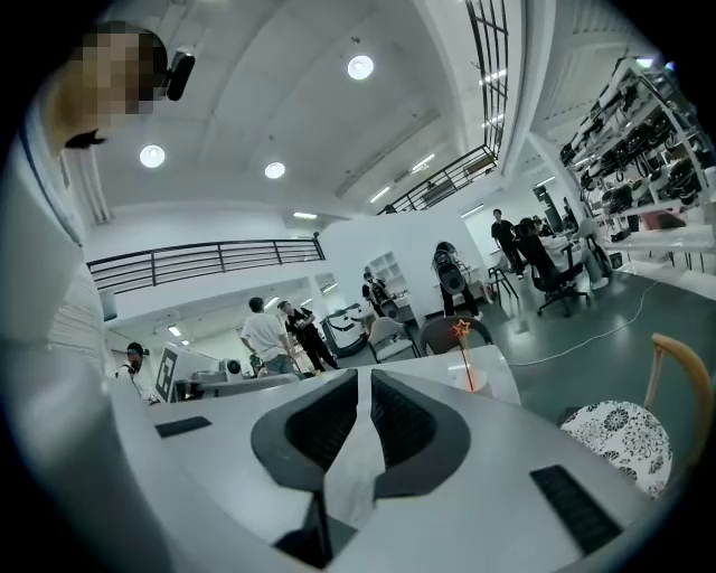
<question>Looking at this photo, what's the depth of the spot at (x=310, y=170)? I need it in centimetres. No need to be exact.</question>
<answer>513 cm</answer>
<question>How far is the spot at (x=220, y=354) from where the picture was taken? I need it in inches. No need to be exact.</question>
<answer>182 in</answer>
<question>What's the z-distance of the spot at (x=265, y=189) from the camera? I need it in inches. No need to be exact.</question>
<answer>180 in</answer>
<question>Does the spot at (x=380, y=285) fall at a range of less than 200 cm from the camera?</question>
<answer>nope</answer>
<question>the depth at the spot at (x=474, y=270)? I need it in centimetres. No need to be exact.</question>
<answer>282 cm</answer>
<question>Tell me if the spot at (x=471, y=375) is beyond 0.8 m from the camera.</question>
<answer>nope</answer>
